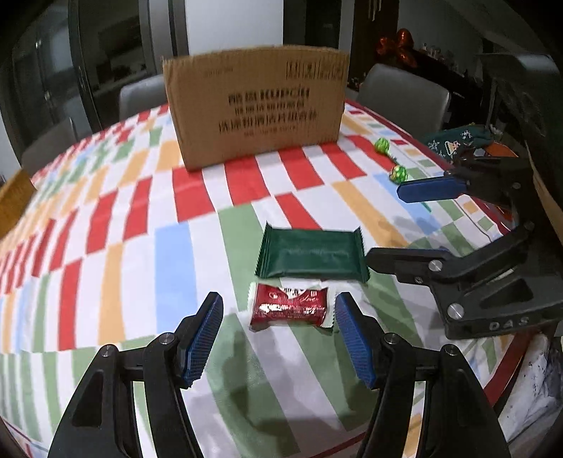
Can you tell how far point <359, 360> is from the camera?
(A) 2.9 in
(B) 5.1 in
(A) 2.9 in
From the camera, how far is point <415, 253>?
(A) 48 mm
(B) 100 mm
(B) 100 mm
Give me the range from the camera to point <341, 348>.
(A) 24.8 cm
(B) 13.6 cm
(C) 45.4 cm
(B) 13.6 cm
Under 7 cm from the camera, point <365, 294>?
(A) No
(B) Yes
(A) No
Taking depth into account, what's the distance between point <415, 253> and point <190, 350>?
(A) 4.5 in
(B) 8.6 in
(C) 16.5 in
(A) 4.5 in
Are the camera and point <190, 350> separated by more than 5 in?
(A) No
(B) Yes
(A) No
